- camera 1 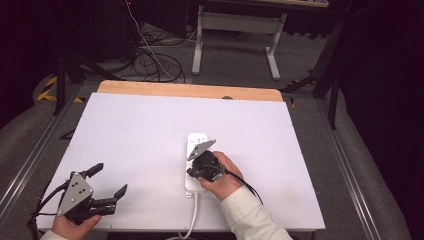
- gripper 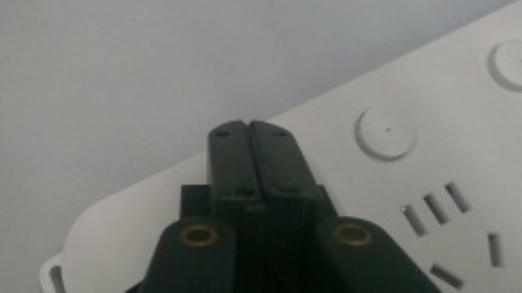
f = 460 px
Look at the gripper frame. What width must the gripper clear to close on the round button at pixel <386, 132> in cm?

1.4

